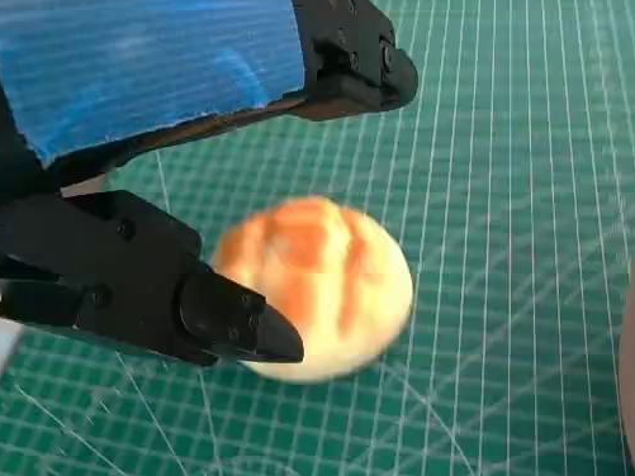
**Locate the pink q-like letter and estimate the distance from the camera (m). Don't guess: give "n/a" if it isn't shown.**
n/a

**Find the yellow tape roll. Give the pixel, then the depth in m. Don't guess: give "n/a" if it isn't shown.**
n/a

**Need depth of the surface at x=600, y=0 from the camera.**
Looking through the camera, the surface at x=600, y=0 is about 0.304 metres away.

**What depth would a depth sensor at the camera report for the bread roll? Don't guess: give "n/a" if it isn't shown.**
The photo places the bread roll at a depth of 0.164 metres.

